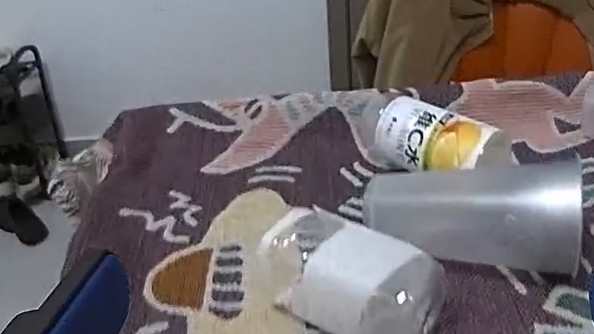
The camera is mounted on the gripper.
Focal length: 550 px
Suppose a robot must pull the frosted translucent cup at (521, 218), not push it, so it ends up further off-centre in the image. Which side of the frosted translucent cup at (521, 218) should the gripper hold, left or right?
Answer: right
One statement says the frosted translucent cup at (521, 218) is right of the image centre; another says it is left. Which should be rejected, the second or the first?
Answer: the second
